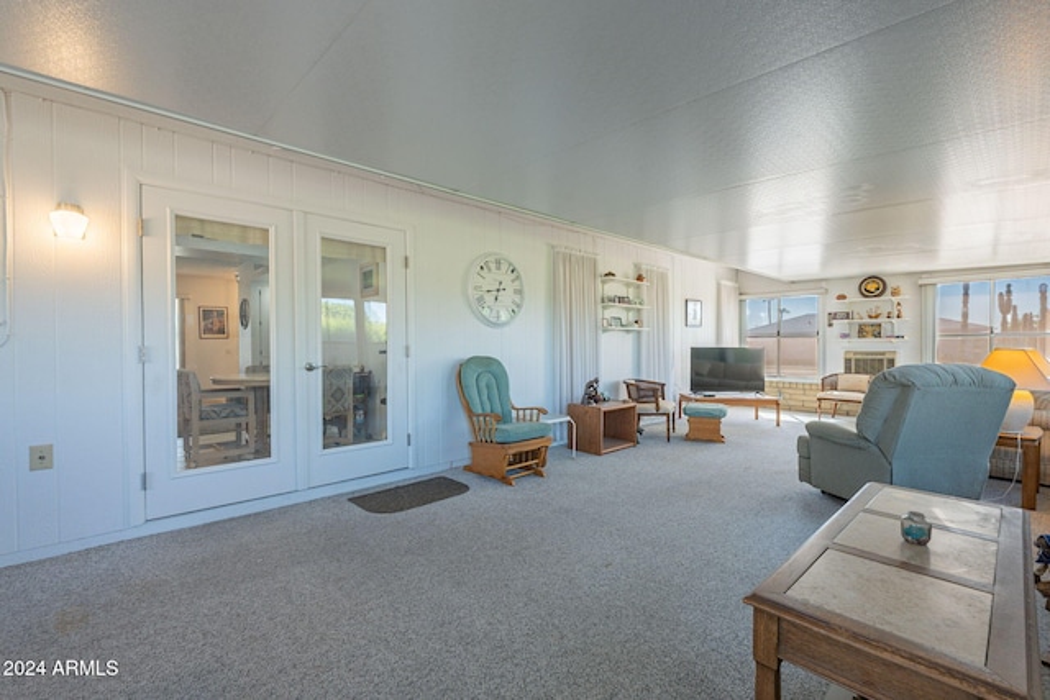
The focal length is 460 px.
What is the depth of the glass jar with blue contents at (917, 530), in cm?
158.6
